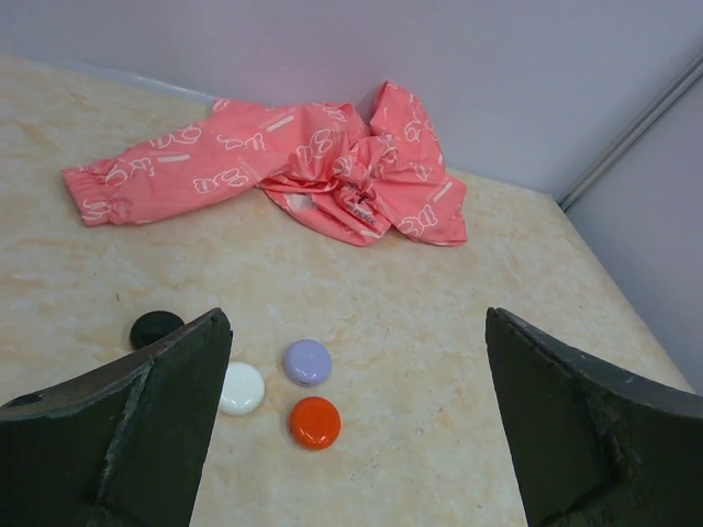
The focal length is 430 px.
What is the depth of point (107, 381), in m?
0.09
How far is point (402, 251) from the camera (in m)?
0.65
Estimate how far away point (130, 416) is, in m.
0.08
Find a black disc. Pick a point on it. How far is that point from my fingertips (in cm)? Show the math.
Where the fingertips would meet: pixel (359, 319), depth ~ 14.9 cm
Black disc: pixel (152, 326), depth ~ 38.9 cm
Forward = object depth - fingertip depth = 38.9 - 14.9 = 24.0 cm
Right of the fingertips ~ -18.8 cm
Down from the fingertips ~ 3.8 cm
Total distance = sqrt(forward**2 + right**2 + down**2) = sqrt(24.0**2 + (-18.8)**2 + 3.8**2) = 30.7 cm
